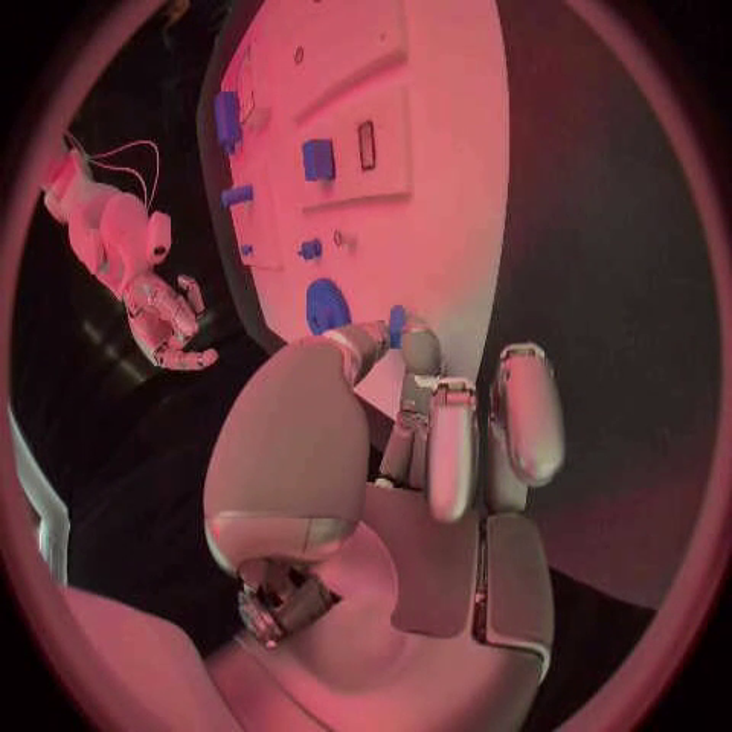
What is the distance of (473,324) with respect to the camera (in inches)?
4.62

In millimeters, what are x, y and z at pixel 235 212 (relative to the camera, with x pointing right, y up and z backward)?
(-217, 199, -259)

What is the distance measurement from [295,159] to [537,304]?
8.04 inches

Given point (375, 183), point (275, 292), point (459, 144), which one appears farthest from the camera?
point (275, 292)

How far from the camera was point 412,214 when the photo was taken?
10.9 cm

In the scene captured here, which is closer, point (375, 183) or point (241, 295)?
point (375, 183)

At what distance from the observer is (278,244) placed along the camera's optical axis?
0.220 metres

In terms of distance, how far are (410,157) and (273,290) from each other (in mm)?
265

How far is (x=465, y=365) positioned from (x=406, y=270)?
0.214 ft

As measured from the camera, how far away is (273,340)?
1.322 ft

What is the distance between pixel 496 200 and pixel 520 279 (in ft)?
0.115

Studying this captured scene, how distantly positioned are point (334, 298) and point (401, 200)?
0.091m

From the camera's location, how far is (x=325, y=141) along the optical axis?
107 mm

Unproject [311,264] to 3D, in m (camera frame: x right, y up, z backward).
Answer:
(-0.059, 0.083, -0.198)

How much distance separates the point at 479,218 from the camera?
3.44 inches

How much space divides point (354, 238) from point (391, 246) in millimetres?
34

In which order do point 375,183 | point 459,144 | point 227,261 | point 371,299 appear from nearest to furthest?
point 459,144, point 375,183, point 371,299, point 227,261

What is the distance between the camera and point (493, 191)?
76 millimetres

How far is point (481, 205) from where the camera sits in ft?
0.274

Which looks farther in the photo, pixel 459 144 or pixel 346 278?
pixel 346 278

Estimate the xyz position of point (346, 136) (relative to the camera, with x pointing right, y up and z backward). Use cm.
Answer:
(-1.5, 12.0, -10.3)

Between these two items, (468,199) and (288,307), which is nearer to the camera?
(468,199)

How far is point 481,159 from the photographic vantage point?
0.072 meters
